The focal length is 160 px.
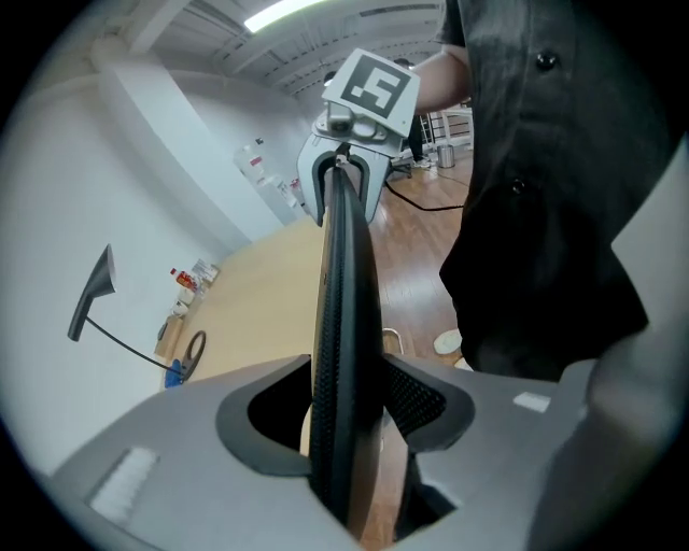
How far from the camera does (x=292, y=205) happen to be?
189.7 centimetres

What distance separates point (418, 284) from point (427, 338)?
0.390 m

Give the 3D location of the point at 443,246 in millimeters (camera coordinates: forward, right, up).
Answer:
(1186, 811, 224)

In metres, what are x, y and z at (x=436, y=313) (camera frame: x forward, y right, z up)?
(0.943, 0.600, -0.255)

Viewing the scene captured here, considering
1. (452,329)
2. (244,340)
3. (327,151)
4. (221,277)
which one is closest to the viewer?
(327,151)

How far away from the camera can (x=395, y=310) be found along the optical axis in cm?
107.6

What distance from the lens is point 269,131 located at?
2275 millimetres

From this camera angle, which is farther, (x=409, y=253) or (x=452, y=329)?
(x=409, y=253)

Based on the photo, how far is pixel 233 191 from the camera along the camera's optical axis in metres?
1.091

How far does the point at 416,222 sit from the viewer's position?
4.821ft

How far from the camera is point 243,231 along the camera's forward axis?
1142 millimetres

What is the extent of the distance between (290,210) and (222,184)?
3.016 feet

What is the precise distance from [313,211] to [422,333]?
1007 millimetres

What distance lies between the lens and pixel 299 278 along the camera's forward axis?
45.2 cm

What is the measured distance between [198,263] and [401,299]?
4.209ft

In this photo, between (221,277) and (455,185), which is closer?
(221,277)

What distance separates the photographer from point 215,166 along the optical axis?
36.70 inches

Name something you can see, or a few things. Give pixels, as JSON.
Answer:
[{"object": "office chair", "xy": [342, 324]}]
